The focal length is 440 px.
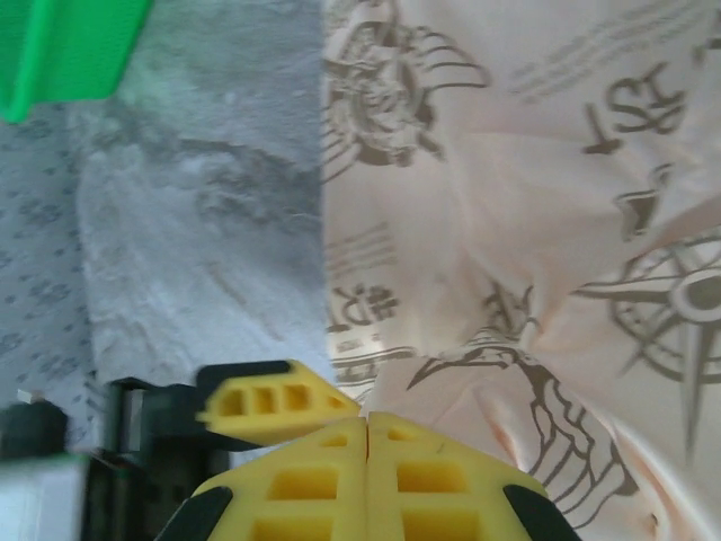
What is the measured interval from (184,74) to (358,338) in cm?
29.0

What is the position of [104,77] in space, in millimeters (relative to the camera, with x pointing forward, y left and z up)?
(447, 265, 199)

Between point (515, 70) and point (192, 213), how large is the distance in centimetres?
31.9

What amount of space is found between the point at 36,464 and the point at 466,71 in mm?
237

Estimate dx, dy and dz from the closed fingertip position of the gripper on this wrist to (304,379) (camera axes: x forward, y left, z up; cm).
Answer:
(8.7, 2.5, -0.9)

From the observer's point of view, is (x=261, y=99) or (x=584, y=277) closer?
(x=584, y=277)

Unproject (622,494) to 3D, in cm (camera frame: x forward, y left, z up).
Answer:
(17.6, -10.5, -9.0)

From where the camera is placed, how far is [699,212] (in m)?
0.17

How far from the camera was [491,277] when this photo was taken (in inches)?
8.98

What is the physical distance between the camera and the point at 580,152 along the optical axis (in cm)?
19.8

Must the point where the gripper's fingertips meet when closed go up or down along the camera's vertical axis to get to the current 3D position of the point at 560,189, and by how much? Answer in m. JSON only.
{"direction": "up", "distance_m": 0.073}

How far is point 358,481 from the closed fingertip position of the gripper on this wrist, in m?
0.03

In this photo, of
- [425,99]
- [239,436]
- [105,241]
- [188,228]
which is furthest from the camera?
[105,241]

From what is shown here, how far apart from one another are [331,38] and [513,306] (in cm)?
20.6

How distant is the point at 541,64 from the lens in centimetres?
21.0

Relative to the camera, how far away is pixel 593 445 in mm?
181

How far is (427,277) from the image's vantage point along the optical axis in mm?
263

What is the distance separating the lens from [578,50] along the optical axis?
20.0 cm

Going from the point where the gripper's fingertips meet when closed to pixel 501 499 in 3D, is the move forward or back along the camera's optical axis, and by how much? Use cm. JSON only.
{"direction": "back", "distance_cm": 3.4}

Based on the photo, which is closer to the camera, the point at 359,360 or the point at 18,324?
the point at 359,360

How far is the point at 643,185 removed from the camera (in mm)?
182

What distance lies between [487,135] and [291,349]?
22.8cm

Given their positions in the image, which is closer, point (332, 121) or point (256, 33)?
point (332, 121)

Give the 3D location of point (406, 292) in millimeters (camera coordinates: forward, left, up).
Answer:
(278, -28, -13)

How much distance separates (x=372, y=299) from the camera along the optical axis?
29.4cm

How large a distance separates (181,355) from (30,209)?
1.067 ft

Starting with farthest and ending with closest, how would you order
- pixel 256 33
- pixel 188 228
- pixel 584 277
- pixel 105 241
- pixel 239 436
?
1. pixel 105 241
2. pixel 188 228
3. pixel 256 33
4. pixel 584 277
5. pixel 239 436
